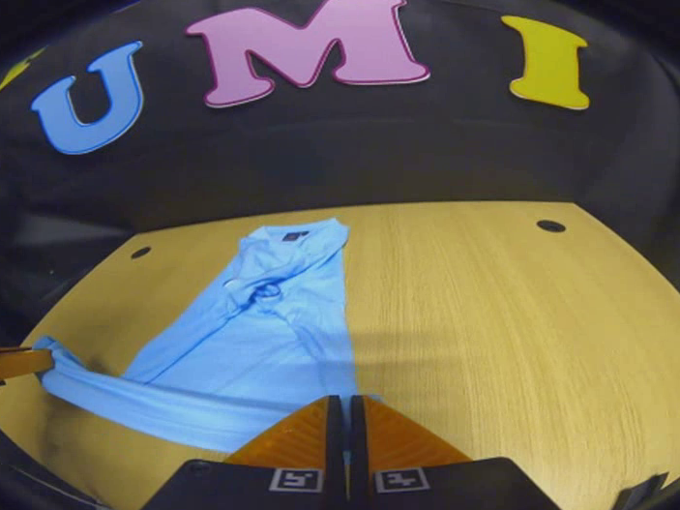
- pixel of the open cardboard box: Not in frame
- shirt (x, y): (264, 339)
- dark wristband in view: No
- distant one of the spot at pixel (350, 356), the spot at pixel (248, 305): spot at pixel (248, 305)
